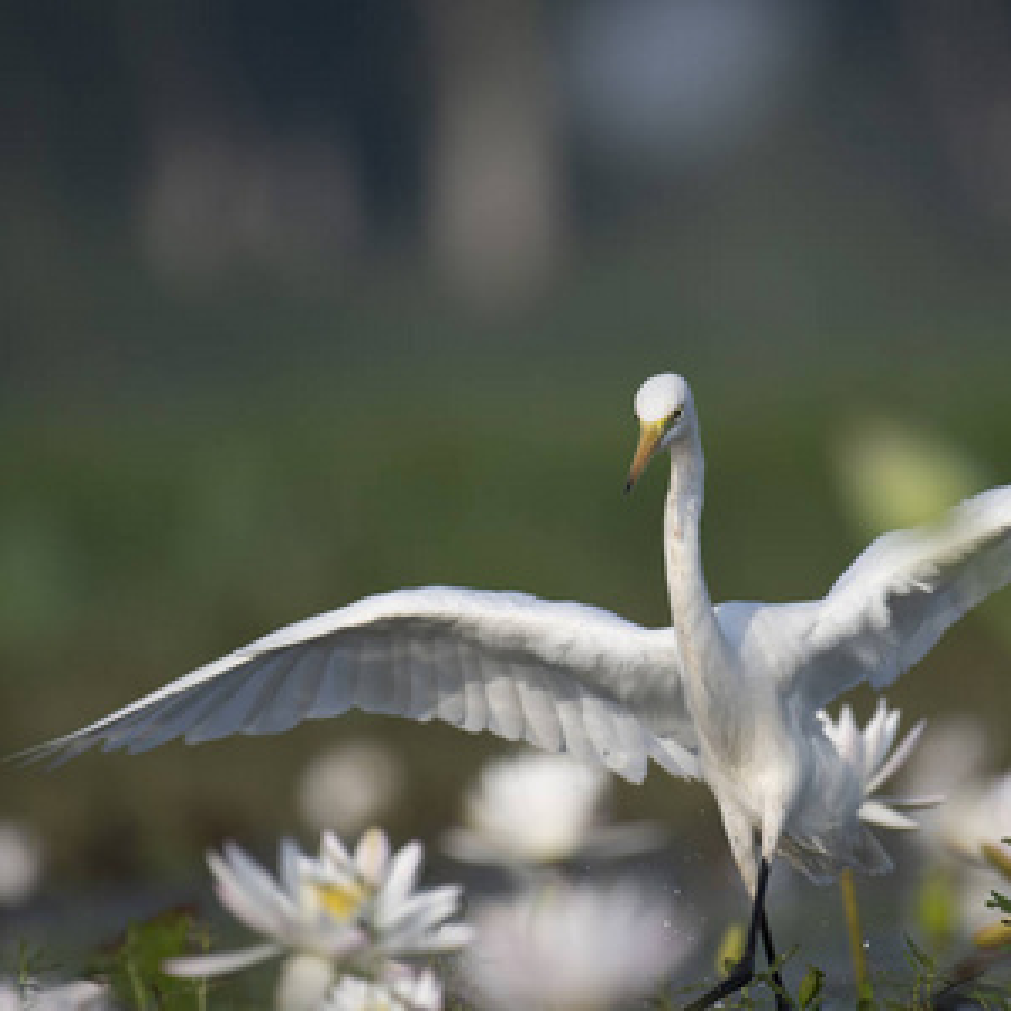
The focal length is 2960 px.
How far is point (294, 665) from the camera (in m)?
3.06
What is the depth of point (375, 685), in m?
3.10
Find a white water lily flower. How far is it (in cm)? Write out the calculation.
Position in the image: (540, 813)
Endpoints: (466, 813), (658, 830)
Apparent size = √((658 - 466)² + (830 - 813)²) = 193 px
Real size ≈ 15.5 cm
Depth = focal length × real size / apparent size = 2960 × 15.5 / 193 = 237.7 cm
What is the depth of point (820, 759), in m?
3.01
